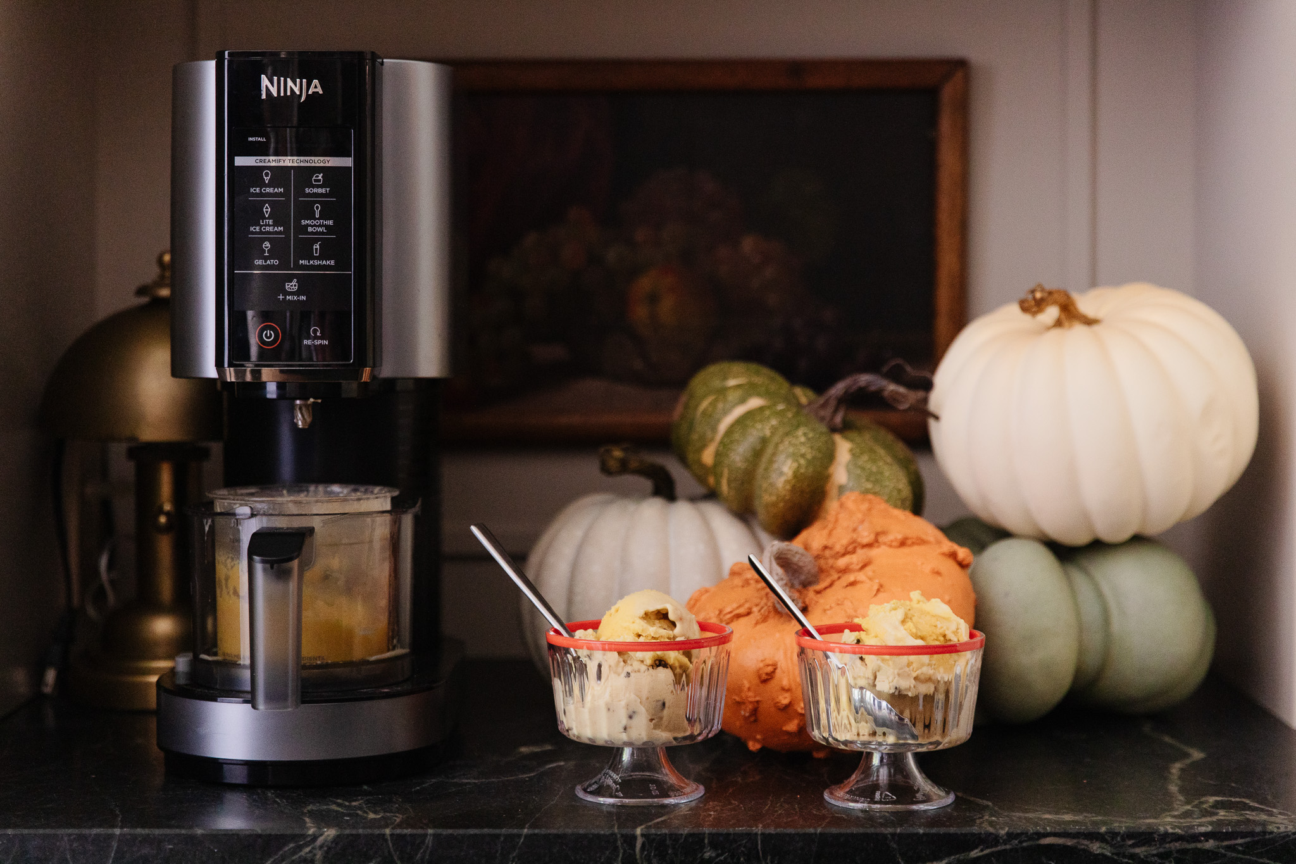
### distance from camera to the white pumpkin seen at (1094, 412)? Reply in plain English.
Roughly 1.071 meters.

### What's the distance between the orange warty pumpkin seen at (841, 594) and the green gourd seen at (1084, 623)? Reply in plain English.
Somewhere around 0.171 meters.

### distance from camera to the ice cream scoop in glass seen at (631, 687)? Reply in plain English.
Maybe 0.939 meters.

